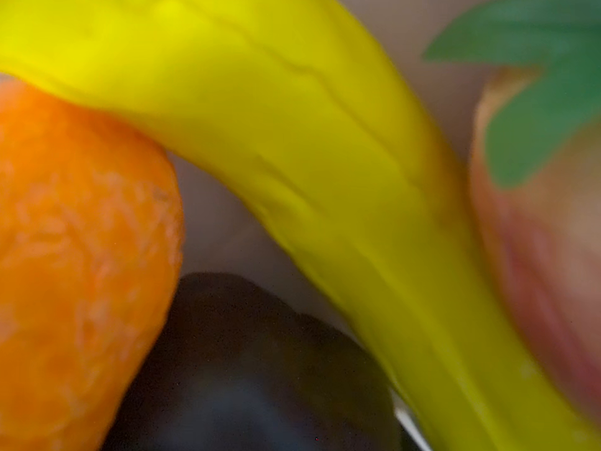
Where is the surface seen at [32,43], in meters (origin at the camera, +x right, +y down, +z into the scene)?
(-0.034, -0.021, 0.045)

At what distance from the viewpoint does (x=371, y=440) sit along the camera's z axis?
72 millimetres

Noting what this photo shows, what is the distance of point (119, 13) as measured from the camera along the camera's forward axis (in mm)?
46

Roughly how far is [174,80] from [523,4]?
0.046 meters

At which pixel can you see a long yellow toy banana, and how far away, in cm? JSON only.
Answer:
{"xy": [178, 18], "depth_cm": 4.8}

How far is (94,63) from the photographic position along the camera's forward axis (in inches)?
1.87

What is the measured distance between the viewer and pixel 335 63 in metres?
0.057

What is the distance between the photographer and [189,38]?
0.049 metres

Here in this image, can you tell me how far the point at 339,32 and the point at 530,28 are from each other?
0.078ft

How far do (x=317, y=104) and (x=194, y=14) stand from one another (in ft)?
0.067

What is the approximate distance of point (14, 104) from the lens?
0.152 ft

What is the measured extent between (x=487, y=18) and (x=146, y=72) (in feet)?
0.151

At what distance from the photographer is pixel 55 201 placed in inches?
1.90

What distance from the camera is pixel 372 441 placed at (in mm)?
72

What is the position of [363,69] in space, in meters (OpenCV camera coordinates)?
(0.008, -0.021, 0.059)
